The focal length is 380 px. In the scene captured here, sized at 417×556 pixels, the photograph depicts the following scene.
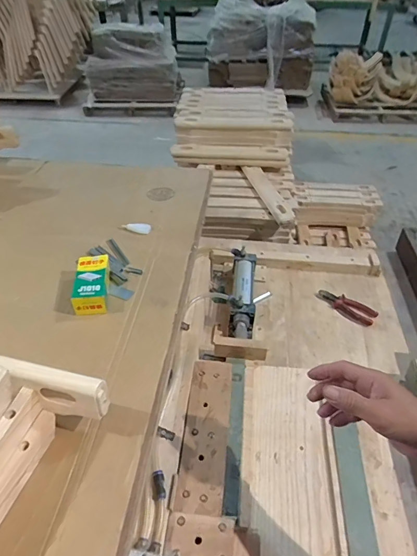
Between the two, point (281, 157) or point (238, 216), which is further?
point (281, 157)

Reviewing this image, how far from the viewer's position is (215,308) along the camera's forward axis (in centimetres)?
100.3

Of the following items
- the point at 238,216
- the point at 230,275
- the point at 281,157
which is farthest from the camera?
the point at 281,157

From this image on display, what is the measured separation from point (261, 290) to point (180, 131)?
0.888 m

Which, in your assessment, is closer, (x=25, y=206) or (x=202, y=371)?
(x=202, y=371)

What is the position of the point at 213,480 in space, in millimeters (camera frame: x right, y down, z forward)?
(8, 337, 632)

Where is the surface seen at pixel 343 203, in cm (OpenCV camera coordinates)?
(71.3, -39.2, 200.4)

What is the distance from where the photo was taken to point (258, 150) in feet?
5.238

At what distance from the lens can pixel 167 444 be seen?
66.0 centimetres

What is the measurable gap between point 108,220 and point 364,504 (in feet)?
2.723

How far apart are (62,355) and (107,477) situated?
26.0 centimetres

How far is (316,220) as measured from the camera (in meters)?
2.047

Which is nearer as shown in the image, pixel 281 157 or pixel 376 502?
pixel 376 502

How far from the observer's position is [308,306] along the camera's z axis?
3.298 feet

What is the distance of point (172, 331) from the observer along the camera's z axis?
2.448ft

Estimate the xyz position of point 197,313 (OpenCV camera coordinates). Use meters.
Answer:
(-0.026, 0.084, 0.910)

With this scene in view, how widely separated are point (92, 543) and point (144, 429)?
6.16 inches

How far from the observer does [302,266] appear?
3.619ft

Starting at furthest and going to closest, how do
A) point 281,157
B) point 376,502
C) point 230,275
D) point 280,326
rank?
point 281,157
point 230,275
point 280,326
point 376,502

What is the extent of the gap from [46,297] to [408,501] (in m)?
0.798

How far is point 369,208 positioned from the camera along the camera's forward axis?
79.47 inches

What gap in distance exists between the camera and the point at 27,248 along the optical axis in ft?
3.021

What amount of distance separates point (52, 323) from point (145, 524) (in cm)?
40.2
